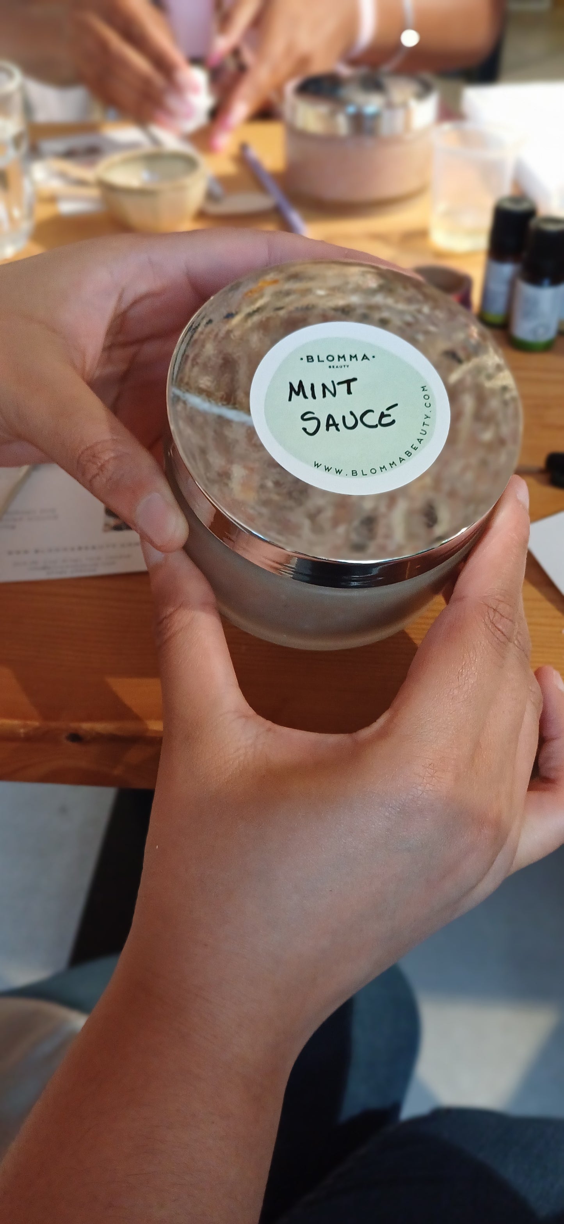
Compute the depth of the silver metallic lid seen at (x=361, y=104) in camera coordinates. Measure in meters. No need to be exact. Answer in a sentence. In camera coordinates, the silver metallic lid seen at (x=361, y=104) has a depth of 0.61 m.
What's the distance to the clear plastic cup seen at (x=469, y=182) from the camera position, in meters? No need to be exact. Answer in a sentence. In this image, the depth of the clear plastic cup seen at (x=469, y=182) is roughly 0.63 m.
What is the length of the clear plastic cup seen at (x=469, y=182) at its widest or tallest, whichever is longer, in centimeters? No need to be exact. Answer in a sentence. Measured along its longest side, the clear plastic cup seen at (x=469, y=182) is about 8 cm.
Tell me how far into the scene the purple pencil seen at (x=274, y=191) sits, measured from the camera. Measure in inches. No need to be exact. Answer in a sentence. Measured from the camera, the purple pencil seen at (x=274, y=191) is 26 in away.
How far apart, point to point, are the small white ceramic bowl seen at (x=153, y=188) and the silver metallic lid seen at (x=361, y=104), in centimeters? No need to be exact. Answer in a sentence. The silver metallic lid seen at (x=361, y=104) lies at a distance from the small white ceramic bowl seen at (x=153, y=188) of about 13 cm.
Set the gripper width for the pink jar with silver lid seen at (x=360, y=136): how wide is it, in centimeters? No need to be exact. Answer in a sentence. The pink jar with silver lid seen at (x=360, y=136) has a width of 9 cm.
